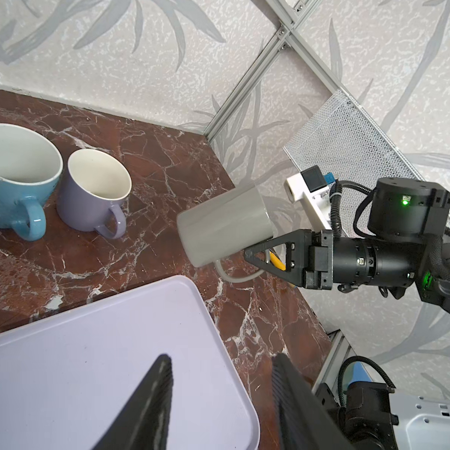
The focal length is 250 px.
Q1. If you stood in front of the camera, facing it, which way, left or right, would you turn your head to look straight at the blue mug at column 15, row 164?
(A) right
(B) left
A1. (A) right

Q2. Should the gripper head right in the camera's view if it wants to get sideways closer to the handle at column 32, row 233?
(A) yes
(B) no
A2. (B) no

Q3. With a gradient filter shading the lower part of the frame, which of the blue mug at column 15, row 164 or the handle receives heavier shading?
(A) the blue mug
(B) the handle
A3. (B) the handle

Q4. Suppose a gust pushed the blue mug at column 15, row 164 leftward in the camera's view. Would that bring it nearer to the purple mug at column 107, row 186 side to side?
(A) no
(B) yes
A4. (A) no

Q5. Considering only the purple mug at column 107, row 186 and the handle, is the purple mug at column 107, row 186 in the foreground or the background?
(A) the background
(B) the foreground
A5. (A) the background

Q6. If you set aside whichever of the purple mug at column 107, row 186 and the handle is farther from the camera, is the purple mug at column 107, row 186 what remains?
(A) yes
(B) no
A6. (B) no

